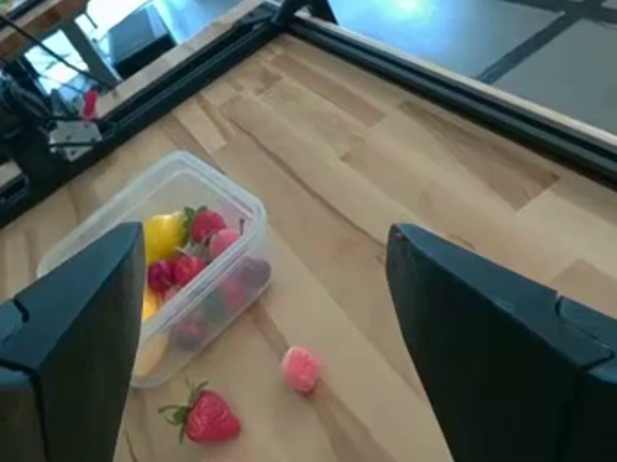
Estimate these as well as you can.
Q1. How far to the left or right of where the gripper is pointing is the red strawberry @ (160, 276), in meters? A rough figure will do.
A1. 0.07 meters to the left.

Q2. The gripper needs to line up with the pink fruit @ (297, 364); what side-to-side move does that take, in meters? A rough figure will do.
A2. 0.03 meters to the right.

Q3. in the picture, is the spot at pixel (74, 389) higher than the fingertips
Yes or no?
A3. No.

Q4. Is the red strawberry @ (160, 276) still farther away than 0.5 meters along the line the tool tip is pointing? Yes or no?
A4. No.

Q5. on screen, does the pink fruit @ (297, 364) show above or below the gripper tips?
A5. Below.

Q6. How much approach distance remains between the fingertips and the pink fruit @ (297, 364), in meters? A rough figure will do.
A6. 0.20 meters.

